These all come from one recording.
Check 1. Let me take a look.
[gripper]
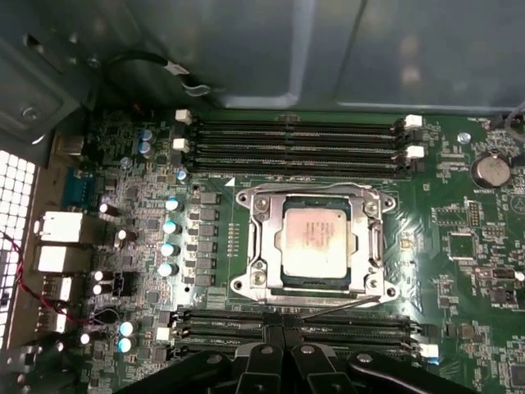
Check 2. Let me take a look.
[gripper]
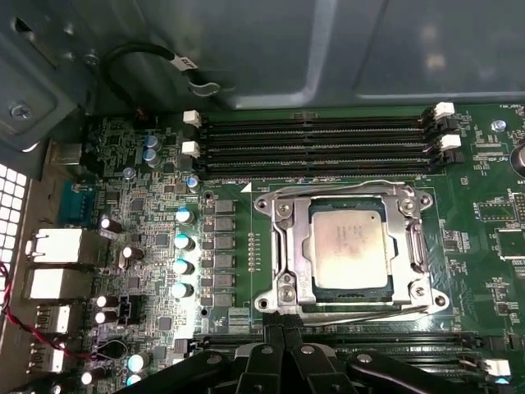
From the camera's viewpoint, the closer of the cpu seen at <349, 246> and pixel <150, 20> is pixel <150, 20>.
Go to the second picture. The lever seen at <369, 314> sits seventeen centimetres from the camera.
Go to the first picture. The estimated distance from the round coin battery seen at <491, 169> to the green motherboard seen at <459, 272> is seven centimetres.
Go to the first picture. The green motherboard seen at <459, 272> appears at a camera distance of twenty centimetres.
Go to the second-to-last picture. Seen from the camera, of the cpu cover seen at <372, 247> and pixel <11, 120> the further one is the cpu cover seen at <372, 247>.
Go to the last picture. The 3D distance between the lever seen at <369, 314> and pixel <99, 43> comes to nineteen centimetres.
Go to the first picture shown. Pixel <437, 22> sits fourteen centimetres from the camera.
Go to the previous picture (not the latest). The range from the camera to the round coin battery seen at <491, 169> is twenty-one centimetres.
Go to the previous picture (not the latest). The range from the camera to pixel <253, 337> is nineteen centimetres.
